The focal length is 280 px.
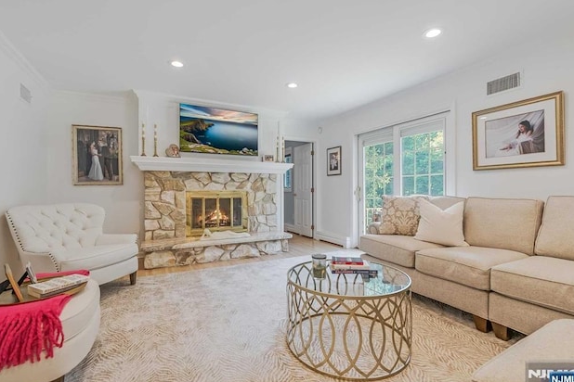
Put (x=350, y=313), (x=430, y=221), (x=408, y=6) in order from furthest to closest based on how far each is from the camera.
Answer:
(x=430, y=221) > (x=408, y=6) > (x=350, y=313)

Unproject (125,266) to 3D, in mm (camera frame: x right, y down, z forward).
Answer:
(-1609, 756, 2763)

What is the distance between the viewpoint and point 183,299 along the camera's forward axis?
8.58 ft

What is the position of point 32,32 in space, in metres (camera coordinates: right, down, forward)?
(-2.14, -1.33, 2.32)

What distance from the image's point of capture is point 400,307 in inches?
65.4

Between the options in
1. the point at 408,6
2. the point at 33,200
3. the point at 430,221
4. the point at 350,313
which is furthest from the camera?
the point at 33,200

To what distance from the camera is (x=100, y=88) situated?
11.9ft

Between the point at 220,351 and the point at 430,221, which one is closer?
the point at 220,351

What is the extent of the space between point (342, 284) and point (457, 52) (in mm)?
2478

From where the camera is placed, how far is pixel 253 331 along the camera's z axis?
2.01 meters

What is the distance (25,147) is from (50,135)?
0.86 meters

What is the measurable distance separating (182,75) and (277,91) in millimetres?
1223

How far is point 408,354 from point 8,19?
12.3ft

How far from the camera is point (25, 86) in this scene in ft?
9.59

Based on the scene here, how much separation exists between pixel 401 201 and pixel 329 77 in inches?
66.2

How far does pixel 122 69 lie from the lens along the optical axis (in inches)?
121

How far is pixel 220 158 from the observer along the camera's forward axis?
4.38m

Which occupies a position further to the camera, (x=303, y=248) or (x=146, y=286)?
(x=303, y=248)

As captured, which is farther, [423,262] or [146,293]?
[146,293]

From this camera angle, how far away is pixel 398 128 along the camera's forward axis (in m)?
3.91

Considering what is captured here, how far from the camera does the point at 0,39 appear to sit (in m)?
2.34

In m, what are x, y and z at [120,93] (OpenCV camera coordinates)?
(-2.32, -1.36, 3.84)

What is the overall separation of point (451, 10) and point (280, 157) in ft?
10.5
